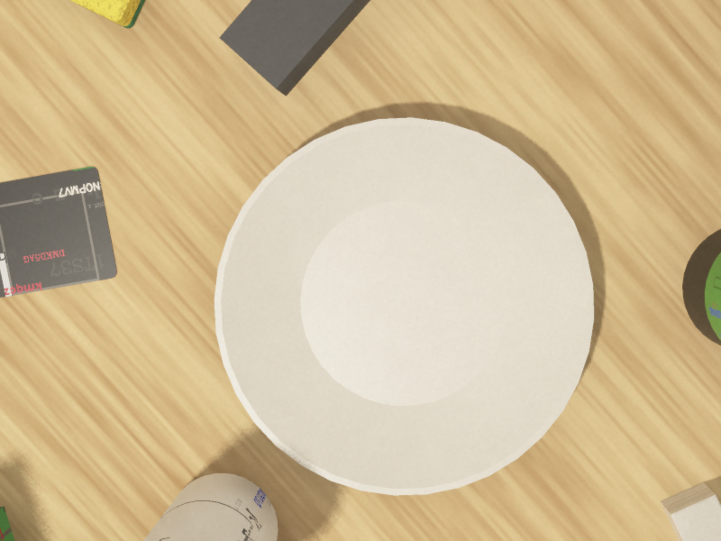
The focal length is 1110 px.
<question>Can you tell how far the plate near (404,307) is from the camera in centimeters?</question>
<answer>About 52.2 cm</answer>
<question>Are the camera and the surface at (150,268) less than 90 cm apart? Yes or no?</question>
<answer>Yes</answer>
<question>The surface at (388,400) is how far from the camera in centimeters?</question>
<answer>About 52.6 cm</answer>
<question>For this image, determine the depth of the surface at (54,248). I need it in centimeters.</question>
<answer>About 53.1 cm</answer>
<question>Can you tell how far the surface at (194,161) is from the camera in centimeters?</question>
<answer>About 52.5 cm</answer>
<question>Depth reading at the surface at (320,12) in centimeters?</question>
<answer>About 47.8 cm</answer>
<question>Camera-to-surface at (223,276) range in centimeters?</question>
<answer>About 50.4 cm</answer>
